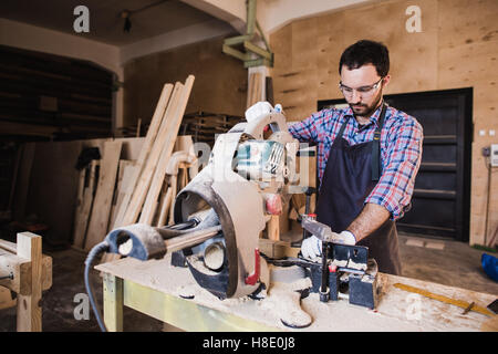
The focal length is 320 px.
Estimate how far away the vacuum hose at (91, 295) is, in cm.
70.7
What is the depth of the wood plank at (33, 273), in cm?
112.4
